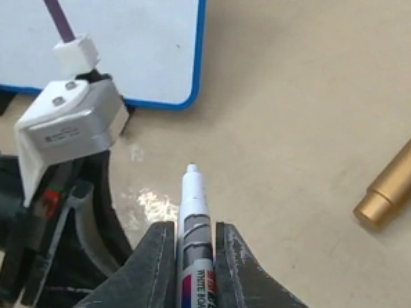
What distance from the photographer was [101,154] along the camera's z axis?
33.6cm

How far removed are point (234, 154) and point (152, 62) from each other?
0.113m

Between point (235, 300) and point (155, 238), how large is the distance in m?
0.037

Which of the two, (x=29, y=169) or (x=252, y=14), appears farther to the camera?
(x=252, y=14)

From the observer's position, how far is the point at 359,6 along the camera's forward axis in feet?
1.802

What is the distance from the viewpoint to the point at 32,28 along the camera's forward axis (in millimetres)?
552

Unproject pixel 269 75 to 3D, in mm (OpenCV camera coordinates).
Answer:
(62, -76, 531)

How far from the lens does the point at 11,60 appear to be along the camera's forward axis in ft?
1.860

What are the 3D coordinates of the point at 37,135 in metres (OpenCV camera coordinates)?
(-0.082, -0.009, 0.266)

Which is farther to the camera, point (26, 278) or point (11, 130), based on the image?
point (11, 130)

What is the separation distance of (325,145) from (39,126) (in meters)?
0.283

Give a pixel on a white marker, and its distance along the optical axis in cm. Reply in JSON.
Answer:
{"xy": [193, 192], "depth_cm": 17.1}

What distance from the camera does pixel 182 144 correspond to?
0.514 m

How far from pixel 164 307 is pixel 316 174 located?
15.33 inches

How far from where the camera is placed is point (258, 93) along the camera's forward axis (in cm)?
52.3

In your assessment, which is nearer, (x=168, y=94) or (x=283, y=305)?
(x=283, y=305)

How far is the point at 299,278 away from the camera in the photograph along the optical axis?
0.422m

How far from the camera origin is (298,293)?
417 mm
